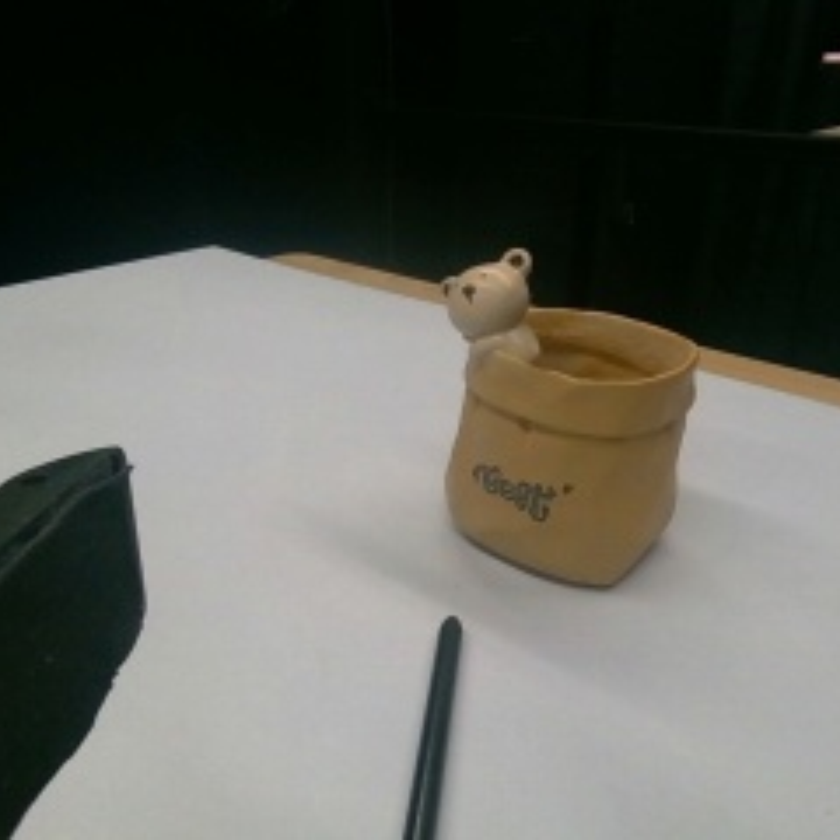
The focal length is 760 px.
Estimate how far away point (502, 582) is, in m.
0.267
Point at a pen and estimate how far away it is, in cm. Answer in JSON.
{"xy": [449, 638], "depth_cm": 23.4}
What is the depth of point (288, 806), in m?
0.185
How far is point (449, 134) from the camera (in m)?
1.514
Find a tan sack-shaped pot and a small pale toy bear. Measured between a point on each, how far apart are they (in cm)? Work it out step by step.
Tan sack-shaped pot: at (561, 470), depth ≈ 24.5 cm
Small pale toy bear: at (488, 288), depth ≈ 24.6 cm
Difference in the image plane ≈ 6.3 cm
Depth difference = 24.6 - 24.5 = 0.1 cm
Total distance = √(difference in the image plane² + depth difference²) = √(6.3² + 0.1²) = 6.3 cm
